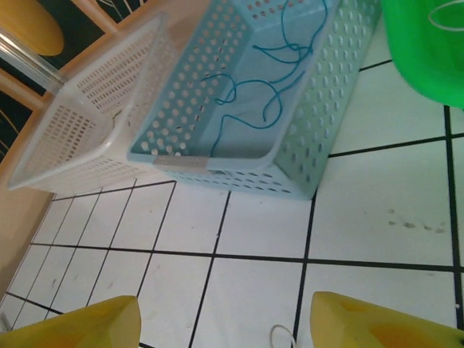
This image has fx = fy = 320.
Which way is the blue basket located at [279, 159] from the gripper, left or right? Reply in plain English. To reach the blue basket located at [279, 159], the hand has to go right.
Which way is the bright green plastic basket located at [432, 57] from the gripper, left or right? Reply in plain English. To reach the bright green plastic basket located at [432, 57], the hand has to go right.
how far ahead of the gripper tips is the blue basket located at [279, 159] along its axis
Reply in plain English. The forward distance from the fingertips along the tool axis to the blue basket located at [279, 159] is 15 cm.
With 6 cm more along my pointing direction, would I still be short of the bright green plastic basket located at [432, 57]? Yes.
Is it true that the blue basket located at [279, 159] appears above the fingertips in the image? Yes.
